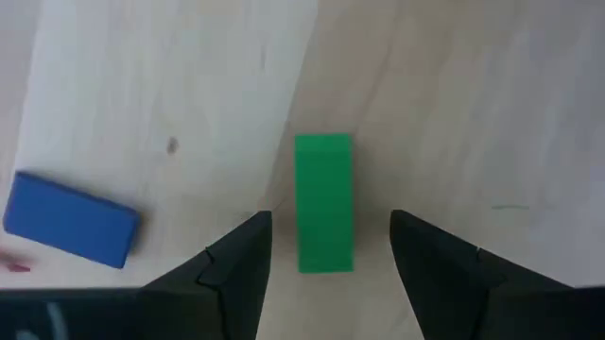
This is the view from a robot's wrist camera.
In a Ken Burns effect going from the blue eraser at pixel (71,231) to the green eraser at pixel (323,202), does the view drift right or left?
Right.
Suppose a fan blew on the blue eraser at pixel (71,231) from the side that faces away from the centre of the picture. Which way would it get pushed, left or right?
Right.
